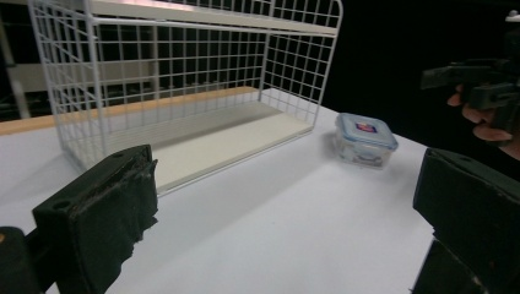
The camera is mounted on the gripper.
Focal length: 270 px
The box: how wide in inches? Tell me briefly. roughly 3.7 inches
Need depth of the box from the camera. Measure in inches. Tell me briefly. About 16.6 inches.
